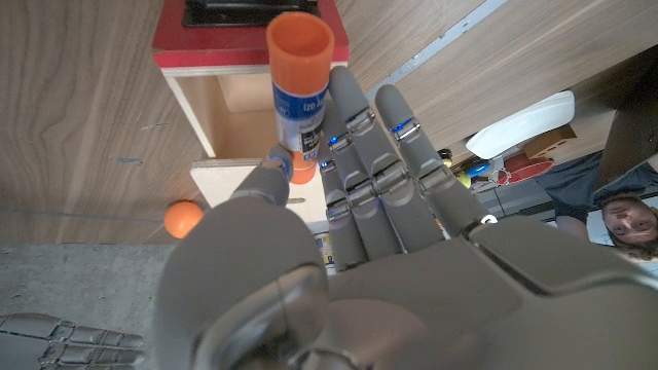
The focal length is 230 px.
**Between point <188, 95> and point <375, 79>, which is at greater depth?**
Point <375, 79>

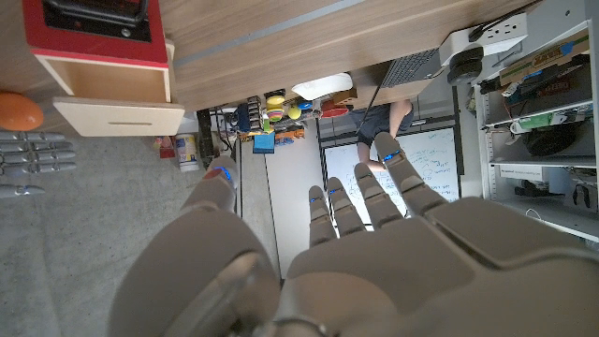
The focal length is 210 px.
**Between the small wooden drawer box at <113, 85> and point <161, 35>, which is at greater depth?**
The small wooden drawer box at <113, 85>

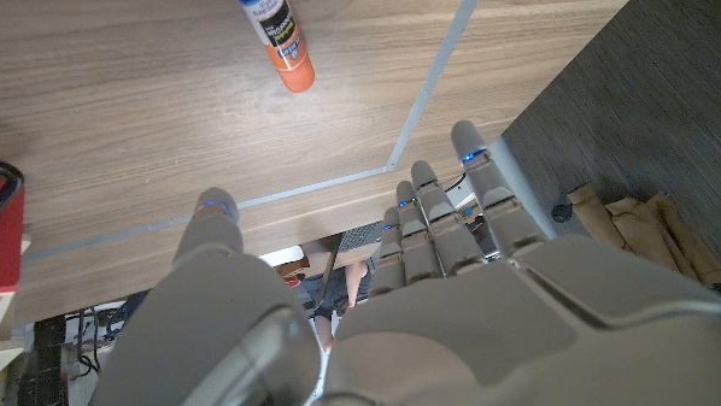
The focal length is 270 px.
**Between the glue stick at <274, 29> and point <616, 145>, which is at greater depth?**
Point <616, 145>

